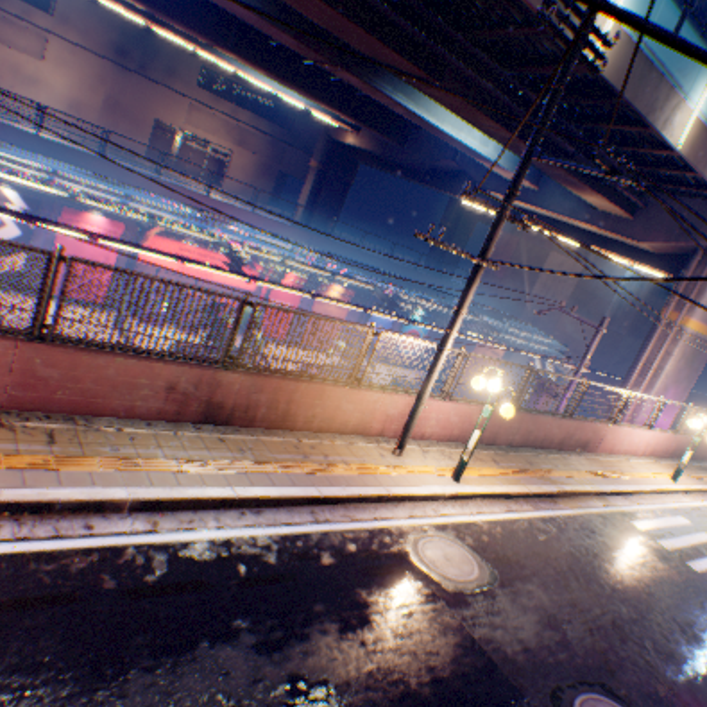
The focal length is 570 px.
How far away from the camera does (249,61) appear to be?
29.3 metres

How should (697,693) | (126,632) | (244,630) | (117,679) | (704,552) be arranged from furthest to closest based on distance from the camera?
(704,552)
(697,693)
(244,630)
(126,632)
(117,679)

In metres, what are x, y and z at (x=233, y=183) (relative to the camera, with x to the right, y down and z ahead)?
(-9.94, -14.68, 53.19)

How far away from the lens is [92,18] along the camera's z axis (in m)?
44.2

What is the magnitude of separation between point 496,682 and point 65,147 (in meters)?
28.8

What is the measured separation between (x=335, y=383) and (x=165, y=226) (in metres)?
12.5

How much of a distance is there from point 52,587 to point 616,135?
1945 cm

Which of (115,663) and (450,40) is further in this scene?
(450,40)

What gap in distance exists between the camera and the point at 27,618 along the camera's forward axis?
5.54 meters

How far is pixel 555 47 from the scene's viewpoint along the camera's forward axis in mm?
14394

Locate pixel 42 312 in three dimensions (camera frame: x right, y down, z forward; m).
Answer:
(-3.80, -0.48, 7.87)

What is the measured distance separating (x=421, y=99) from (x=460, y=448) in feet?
47.7

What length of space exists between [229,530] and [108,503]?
4.82 ft

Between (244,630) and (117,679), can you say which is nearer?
(117,679)

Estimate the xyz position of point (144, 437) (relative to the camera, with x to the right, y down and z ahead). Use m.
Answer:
(-2.94, 1.25, 8.79)

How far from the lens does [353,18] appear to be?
1404cm

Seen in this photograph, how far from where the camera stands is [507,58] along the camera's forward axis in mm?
16025

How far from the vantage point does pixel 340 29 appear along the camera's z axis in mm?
15072

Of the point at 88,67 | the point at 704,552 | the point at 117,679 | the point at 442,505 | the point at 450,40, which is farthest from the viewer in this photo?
the point at 88,67

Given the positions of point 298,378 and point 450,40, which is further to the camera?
point 450,40

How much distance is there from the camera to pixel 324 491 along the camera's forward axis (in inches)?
357

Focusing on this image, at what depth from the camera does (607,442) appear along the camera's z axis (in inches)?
674

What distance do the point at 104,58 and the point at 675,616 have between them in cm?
4990
